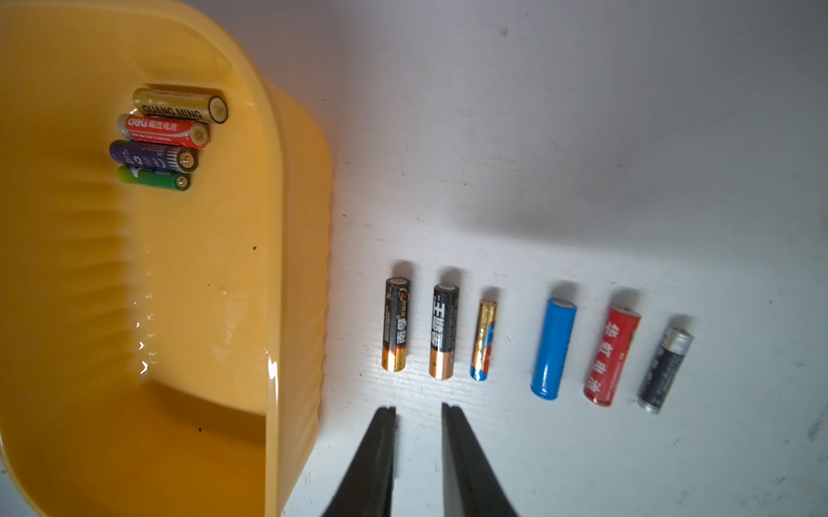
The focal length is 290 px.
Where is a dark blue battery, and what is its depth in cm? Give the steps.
Location: (559, 320)
Edge pixels: (543, 398), (563, 299)
Apparent span = √((563 − 543)² + (398 − 299)²) = 101 px
Actual span ≈ 5.0 cm
Distance from the camera = focal length × actual span / apparent span = 290 × 5.0 / 101 = 14.4 cm
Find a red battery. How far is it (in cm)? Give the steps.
Location: (622, 320)
Edge pixels: (595, 403), (626, 308)
Apparent span = √((626 − 595)² + (403 − 308)²) = 100 px
Actual span ≈ 4.9 cm
Distance from the camera = focal length × actual span / apparent span = 290 × 4.9 / 100 = 14.2 cm
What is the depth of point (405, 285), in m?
0.16
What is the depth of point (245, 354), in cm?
19.2
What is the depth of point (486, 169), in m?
0.15
